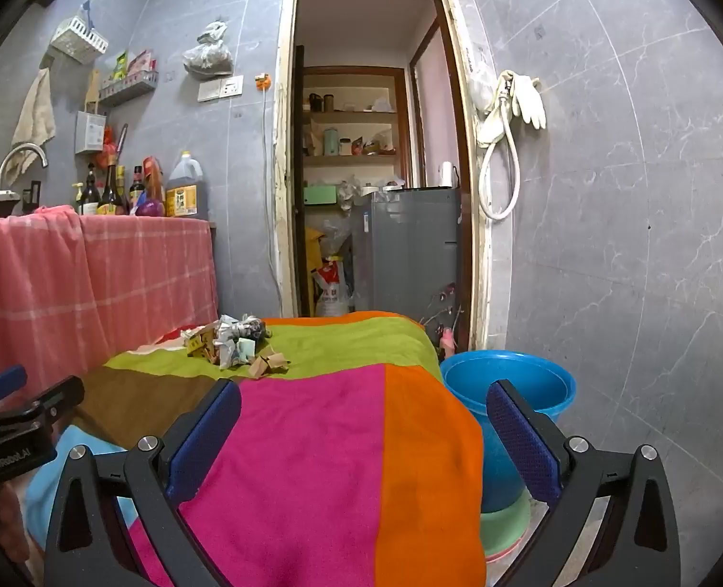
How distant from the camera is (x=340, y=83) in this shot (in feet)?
6.409

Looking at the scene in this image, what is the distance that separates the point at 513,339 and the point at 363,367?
91.2 cm

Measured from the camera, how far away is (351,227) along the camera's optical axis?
1.729 m

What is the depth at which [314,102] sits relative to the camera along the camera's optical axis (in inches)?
76.60

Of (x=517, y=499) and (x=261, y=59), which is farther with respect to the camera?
(x=261, y=59)

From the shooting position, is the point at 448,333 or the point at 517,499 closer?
the point at 517,499

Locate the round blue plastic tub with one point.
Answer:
[512, 383]

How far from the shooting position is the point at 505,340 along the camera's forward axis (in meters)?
1.075

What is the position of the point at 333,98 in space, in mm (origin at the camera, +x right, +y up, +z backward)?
(-222, 1575, -1990)

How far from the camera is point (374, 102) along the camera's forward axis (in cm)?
199.8

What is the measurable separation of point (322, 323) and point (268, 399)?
272mm

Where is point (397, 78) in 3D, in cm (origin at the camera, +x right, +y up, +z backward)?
(29.5, 174.2, -189.5)

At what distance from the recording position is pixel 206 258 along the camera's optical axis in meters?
0.761

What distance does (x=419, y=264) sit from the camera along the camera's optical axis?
1366 millimetres

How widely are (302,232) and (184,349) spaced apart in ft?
4.582

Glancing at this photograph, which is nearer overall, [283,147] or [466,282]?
[283,147]

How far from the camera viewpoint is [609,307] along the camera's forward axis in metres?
0.550

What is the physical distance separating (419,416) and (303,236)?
1.603 metres
